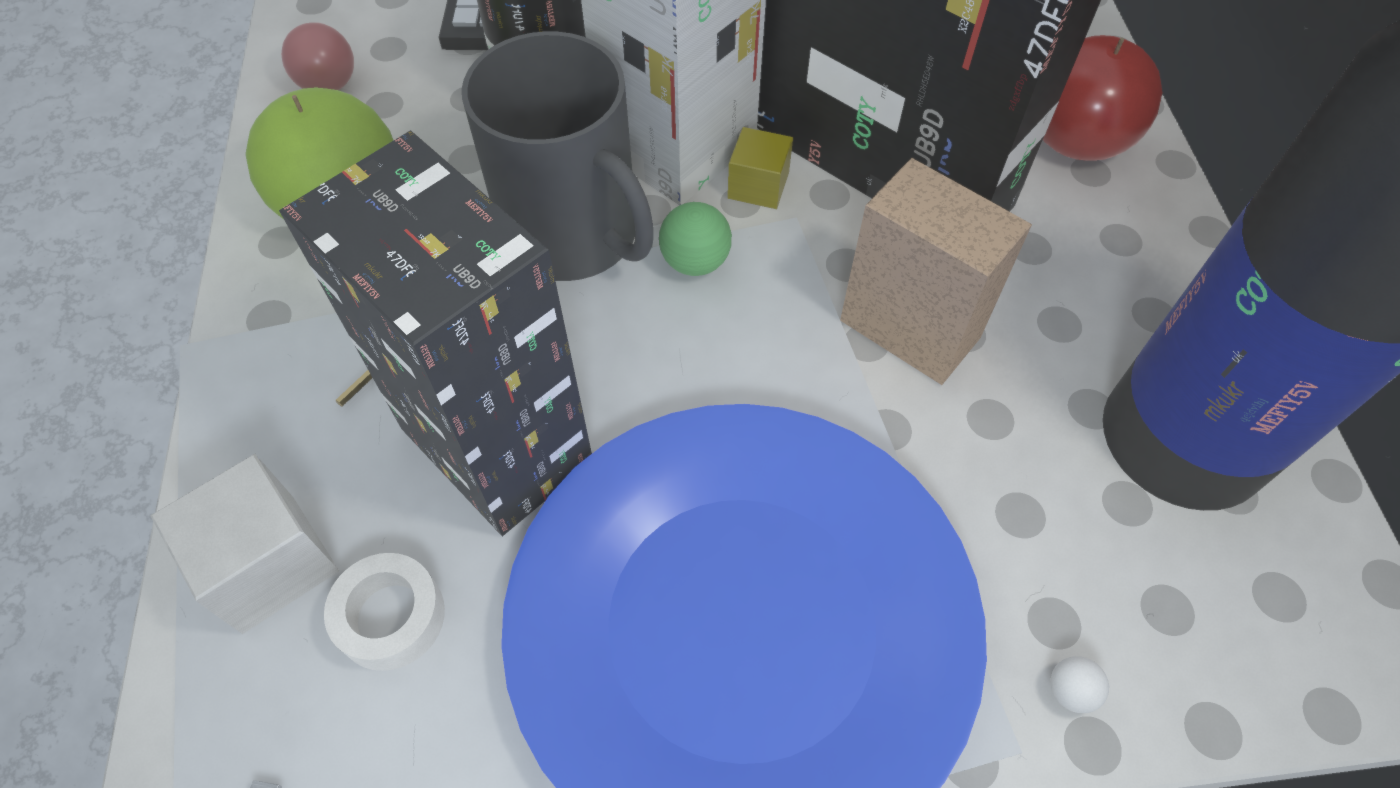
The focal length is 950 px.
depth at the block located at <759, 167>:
57.0 cm.
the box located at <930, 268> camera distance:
46.6 cm.
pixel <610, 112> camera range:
48.1 cm.
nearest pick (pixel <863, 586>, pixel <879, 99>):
Pixel <863, 586>.
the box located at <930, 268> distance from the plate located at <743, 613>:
19.2 cm.
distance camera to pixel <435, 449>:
46.0 cm.
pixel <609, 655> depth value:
44.6 cm.
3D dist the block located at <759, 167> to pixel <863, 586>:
25.8 cm.
